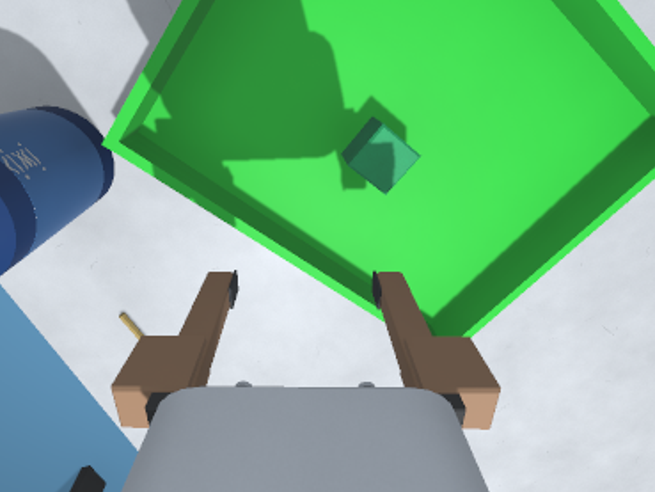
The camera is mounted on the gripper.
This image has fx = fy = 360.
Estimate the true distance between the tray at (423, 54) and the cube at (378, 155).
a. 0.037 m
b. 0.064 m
b. 0.064 m

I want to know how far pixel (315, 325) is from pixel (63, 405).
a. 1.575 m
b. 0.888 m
a. 1.575 m

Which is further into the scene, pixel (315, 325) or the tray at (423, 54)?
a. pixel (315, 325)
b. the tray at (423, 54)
a. pixel (315, 325)

